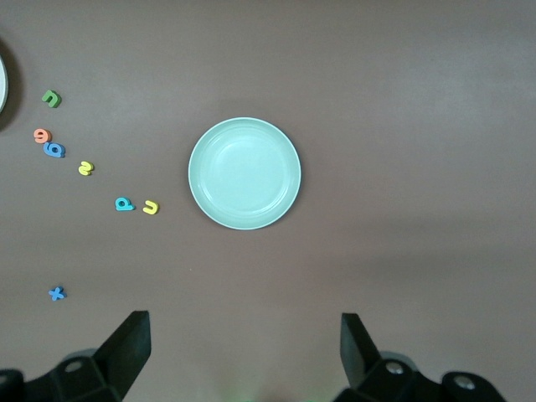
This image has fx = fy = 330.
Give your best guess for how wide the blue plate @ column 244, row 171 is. Around 19.7 cm across.
